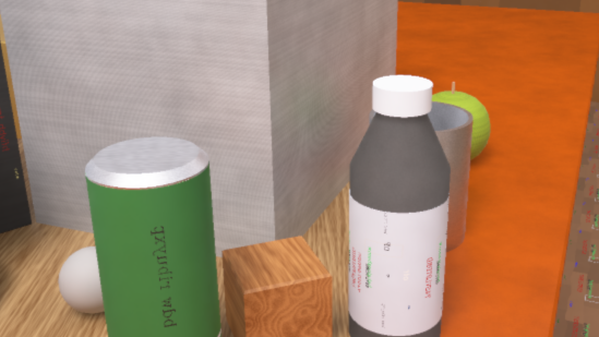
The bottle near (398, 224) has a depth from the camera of 36.3 centimeters.
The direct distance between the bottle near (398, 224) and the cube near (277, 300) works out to 7.6 centimeters.
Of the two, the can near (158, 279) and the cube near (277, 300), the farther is the cube.
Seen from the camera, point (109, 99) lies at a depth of 49.1 centimeters.
